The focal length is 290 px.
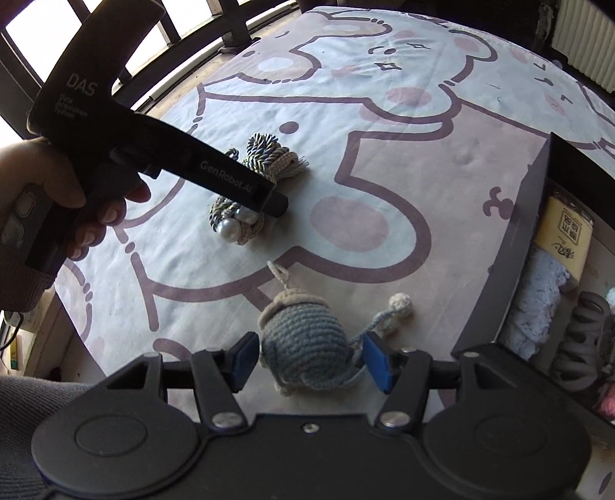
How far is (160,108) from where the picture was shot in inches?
18.16

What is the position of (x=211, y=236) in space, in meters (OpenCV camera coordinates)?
(-0.087, -0.026, 0.233)

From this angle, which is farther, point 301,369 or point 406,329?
point 406,329

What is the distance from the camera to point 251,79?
1.090 ft

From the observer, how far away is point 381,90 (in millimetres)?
270

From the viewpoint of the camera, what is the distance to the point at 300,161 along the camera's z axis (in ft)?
0.782

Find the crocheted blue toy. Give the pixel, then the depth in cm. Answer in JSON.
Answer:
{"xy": [303, 346], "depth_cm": 12.3}

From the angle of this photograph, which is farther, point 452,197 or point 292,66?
point 292,66

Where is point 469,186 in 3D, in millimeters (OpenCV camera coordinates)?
(131, -67, 209)

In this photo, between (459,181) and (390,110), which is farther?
(390,110)

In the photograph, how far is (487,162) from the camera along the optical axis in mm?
215

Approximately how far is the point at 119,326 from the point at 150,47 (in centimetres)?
51.9

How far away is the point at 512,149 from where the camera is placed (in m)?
0.216

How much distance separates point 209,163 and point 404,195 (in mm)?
149

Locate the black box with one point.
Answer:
(511,246)

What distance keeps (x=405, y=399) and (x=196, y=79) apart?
66.2 cm

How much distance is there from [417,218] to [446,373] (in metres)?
0.148

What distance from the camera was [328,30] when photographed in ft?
1.213

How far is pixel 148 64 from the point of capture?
356 mm
